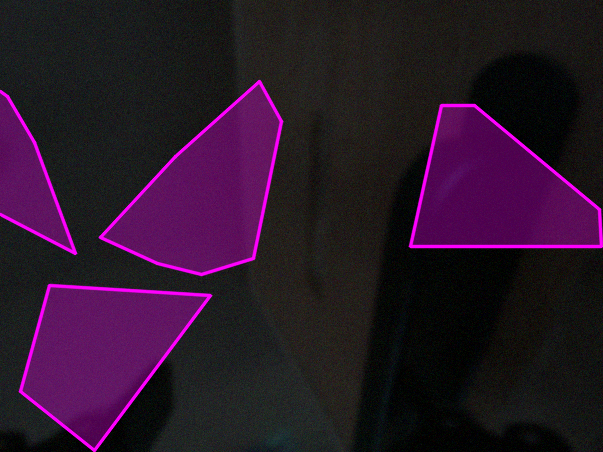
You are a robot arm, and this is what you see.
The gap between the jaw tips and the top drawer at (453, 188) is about 0.106 meters.
